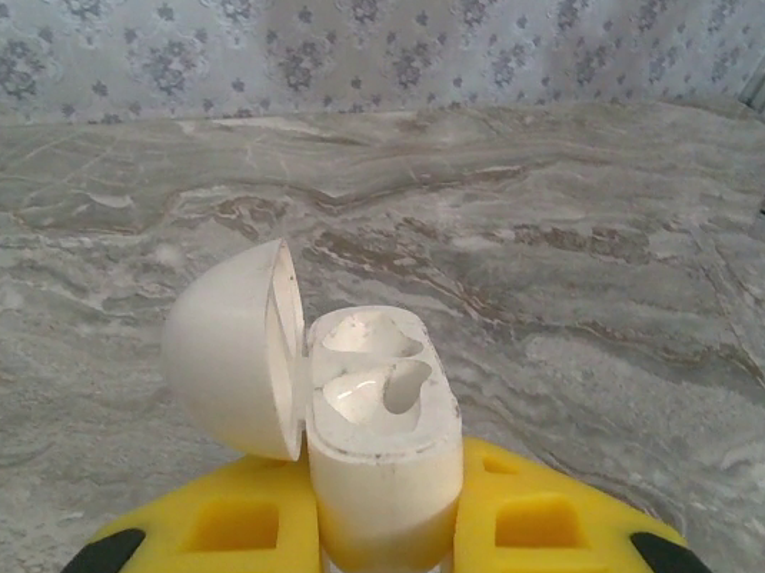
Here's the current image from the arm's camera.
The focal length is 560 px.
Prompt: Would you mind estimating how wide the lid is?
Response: 1.9 centimeters.

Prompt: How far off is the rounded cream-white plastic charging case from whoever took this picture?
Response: 7.4 centimeters.

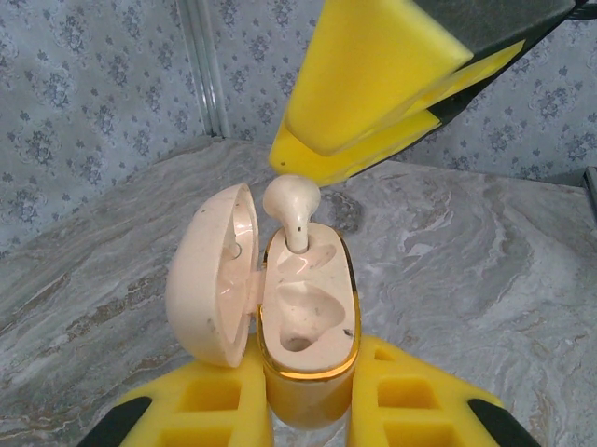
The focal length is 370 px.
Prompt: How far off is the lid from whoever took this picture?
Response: 7.0 centimeters.

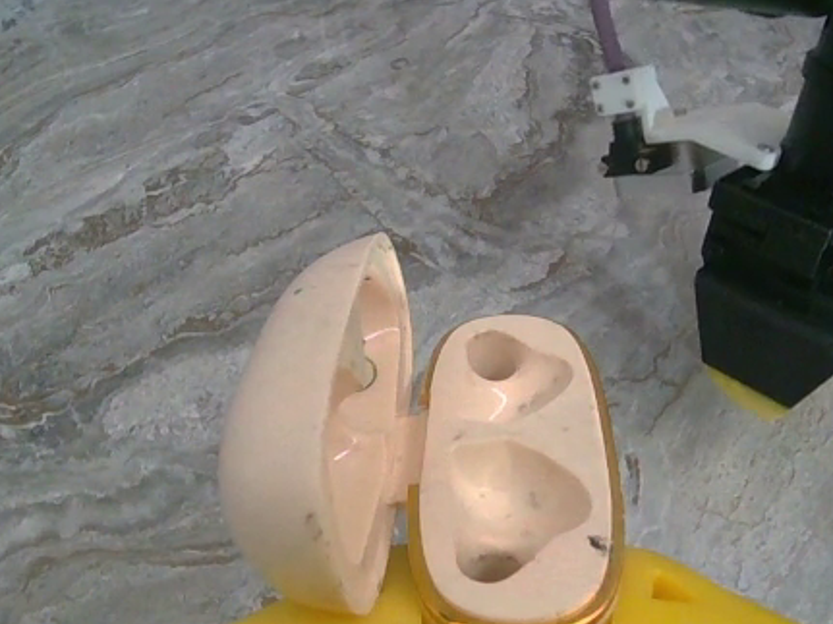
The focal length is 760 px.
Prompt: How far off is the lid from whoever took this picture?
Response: 6.6 centimeters.

